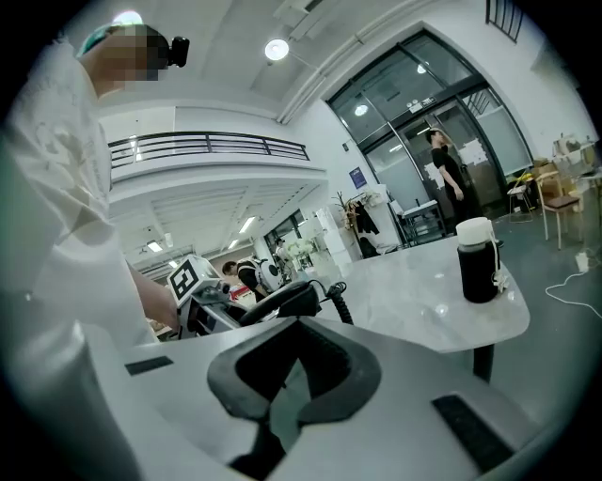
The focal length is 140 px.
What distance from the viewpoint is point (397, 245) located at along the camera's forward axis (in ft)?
8.806

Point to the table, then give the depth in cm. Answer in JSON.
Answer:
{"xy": [423, 301], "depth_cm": 26.2}

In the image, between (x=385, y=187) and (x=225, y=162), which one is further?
(x=385, y=187)

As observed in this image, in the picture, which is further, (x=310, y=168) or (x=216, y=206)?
(x=310, y=168)

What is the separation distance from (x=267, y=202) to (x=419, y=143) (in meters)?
3.798

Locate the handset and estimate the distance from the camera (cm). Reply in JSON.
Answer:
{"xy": [278, 302], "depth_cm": 18.4}

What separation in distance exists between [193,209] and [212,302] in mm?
2847

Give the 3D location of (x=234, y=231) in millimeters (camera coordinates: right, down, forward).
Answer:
(-1971, -334, 3952)

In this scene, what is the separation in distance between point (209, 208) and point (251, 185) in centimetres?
100.9

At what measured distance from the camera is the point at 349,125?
2.782m

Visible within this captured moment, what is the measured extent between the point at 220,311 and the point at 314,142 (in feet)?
13.458

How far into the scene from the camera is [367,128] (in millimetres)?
2569

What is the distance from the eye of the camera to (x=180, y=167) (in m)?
1.420

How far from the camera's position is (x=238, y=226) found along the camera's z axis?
3.873 m

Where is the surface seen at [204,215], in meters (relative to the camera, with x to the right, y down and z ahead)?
(-2.046, -0.577, 2.636)

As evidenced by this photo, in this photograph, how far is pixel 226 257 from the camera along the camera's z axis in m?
4.057

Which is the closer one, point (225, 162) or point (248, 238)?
point (225, 162)

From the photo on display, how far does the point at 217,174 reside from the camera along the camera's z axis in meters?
1.750

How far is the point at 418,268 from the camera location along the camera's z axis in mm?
422
